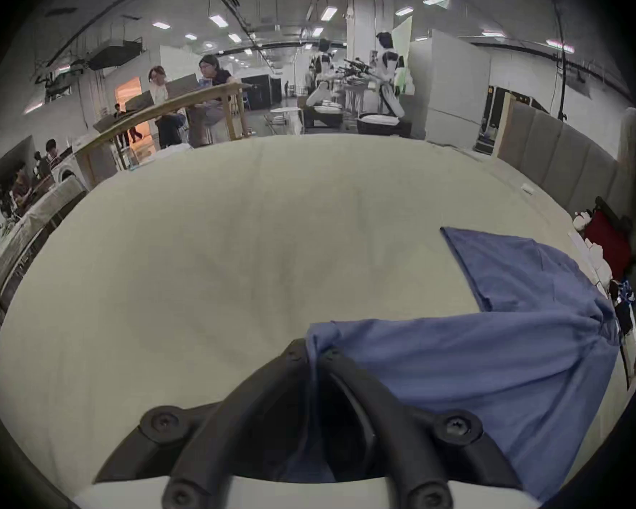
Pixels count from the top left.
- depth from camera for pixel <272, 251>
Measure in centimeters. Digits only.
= 23
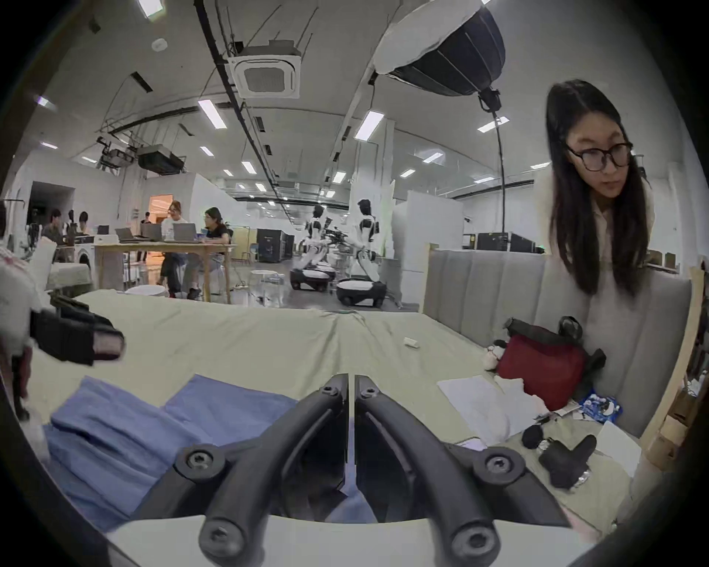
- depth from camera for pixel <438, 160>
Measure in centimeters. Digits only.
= 668
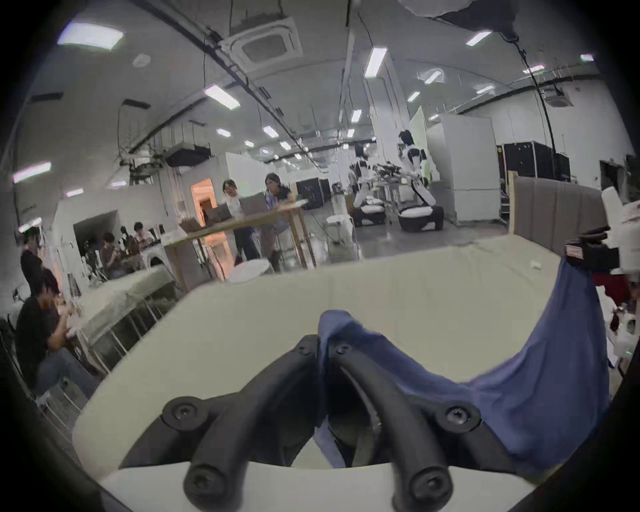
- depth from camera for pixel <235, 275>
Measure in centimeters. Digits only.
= 113
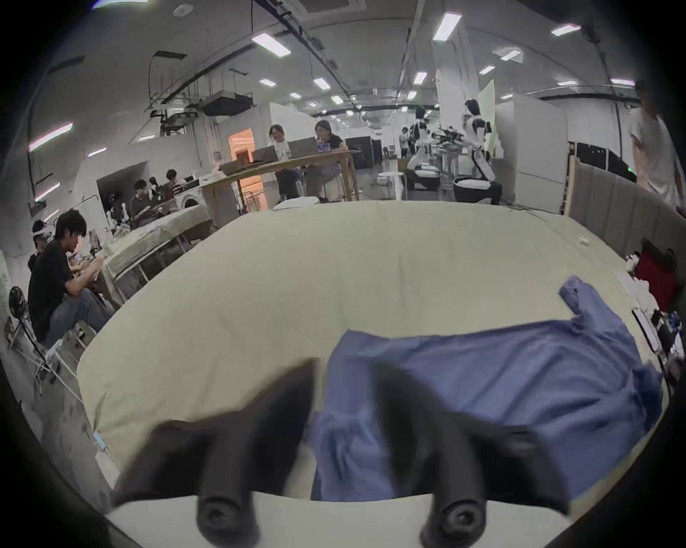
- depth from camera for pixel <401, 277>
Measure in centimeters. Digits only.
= 40
